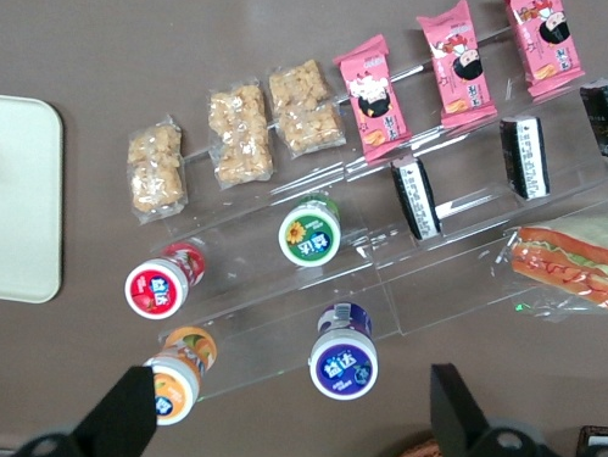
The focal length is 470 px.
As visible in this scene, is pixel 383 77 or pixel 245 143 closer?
pixel 383 77

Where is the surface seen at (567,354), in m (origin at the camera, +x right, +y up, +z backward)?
(0.342, -0.163, -0.598)

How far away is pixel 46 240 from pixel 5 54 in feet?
0.78

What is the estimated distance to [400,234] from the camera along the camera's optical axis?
1.916 feet

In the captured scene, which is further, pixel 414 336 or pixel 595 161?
pixel 414 336

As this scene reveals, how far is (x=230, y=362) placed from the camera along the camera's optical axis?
64.6 centimetres

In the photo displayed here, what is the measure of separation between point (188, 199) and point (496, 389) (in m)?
0.47

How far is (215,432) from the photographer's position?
672 millimetres

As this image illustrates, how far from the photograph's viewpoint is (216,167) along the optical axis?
54.8 cm

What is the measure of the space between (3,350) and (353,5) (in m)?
0.66

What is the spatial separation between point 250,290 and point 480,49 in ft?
1.34

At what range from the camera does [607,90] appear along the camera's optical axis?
0.40 m

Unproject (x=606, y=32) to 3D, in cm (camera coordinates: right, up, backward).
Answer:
(34.7, 22.5, -50.9)

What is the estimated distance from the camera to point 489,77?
529 millimetres

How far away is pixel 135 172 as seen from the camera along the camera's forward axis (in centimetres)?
55.3

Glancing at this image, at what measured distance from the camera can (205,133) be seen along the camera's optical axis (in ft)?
1.91

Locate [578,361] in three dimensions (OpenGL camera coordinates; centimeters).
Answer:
(35.7, -17.3, -59.8)

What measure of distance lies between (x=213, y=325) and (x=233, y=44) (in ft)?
1.18

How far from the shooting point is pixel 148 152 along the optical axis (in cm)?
55.2

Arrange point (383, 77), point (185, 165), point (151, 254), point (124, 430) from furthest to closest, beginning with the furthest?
point (151, 254), point (185, 165), point (383, 77), point (124, 430)

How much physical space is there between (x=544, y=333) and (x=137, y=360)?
54.3 centimetres

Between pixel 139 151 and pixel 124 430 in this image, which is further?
pixel 139 151

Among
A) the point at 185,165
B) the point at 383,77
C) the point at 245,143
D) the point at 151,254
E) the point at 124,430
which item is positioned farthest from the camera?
the point at 151,254
